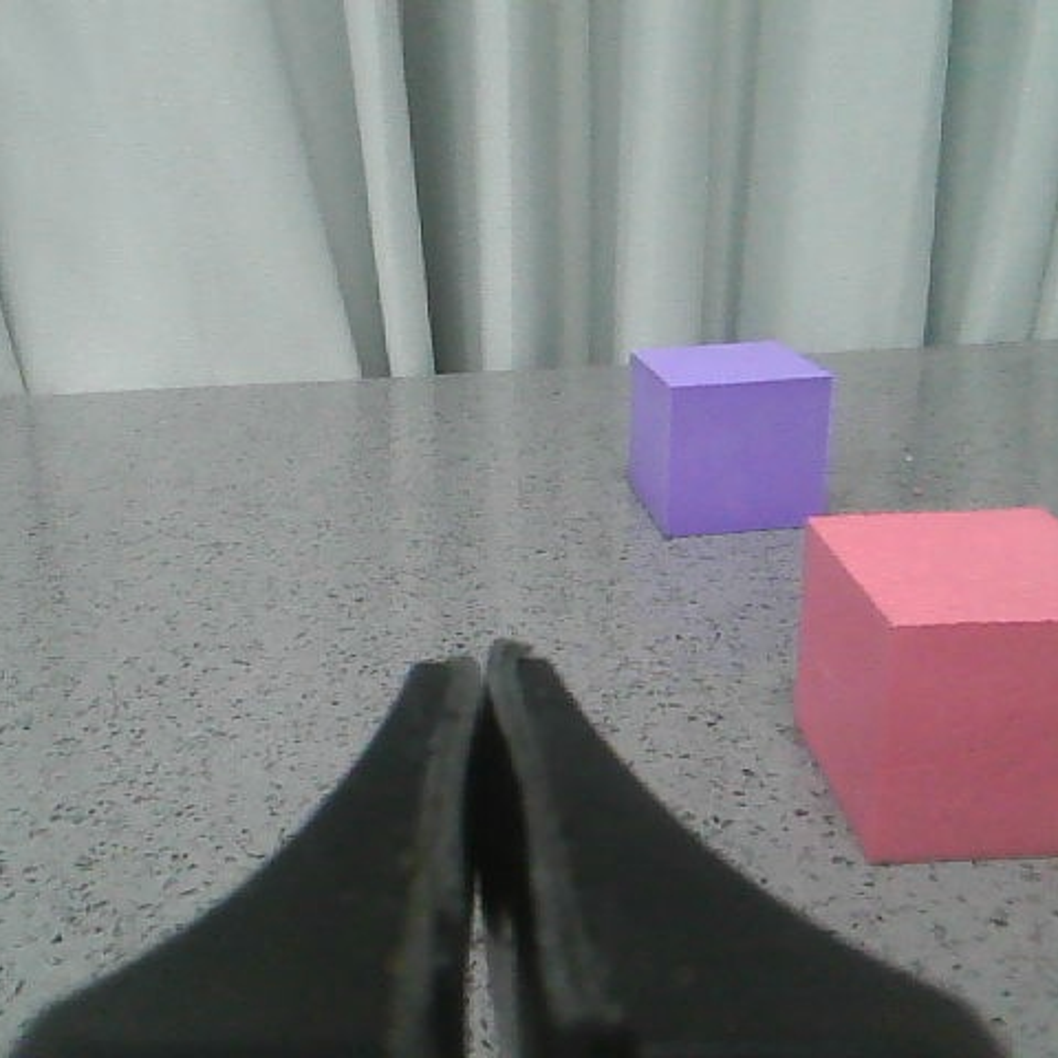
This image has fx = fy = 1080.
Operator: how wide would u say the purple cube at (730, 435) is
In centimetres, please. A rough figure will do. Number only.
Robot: 8
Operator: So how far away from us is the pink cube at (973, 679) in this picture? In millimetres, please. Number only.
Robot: 223
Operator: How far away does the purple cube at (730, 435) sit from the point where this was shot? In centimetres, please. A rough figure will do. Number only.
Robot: 40
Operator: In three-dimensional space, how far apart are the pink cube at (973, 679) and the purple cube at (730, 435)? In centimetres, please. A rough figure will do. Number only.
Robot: 19
